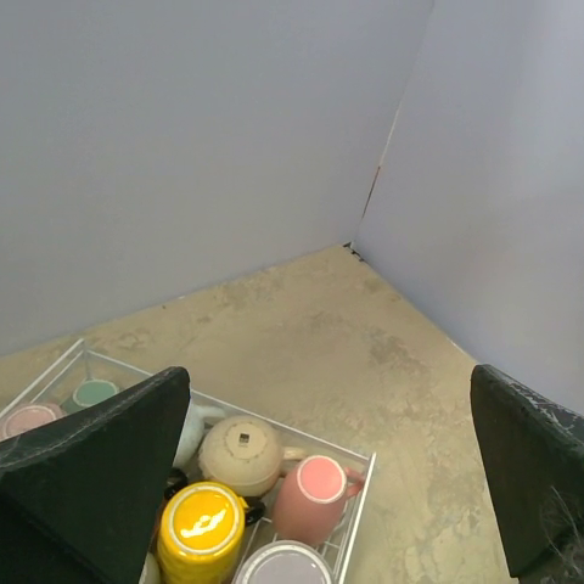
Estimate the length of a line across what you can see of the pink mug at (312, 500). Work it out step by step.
Actual size ≈ 7.7 cm
Edges: (283, 480), (339, 518)
Size in the image = √((339 − 283)² + (518 − 480)²) = 68 px
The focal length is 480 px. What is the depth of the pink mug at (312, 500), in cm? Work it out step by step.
Depth = focal length × actual size ÷ size in the image = 480 × 7.7 ÷ 68 = 54.4 cm
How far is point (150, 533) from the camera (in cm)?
11.9
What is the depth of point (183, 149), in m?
0.691
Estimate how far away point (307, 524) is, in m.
0.530
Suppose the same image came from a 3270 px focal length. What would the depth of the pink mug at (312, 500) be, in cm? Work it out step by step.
Depth = focal length × actual size ÷ size in the image = 3270 × 7.7 ÷ 68 = 370.3 cm
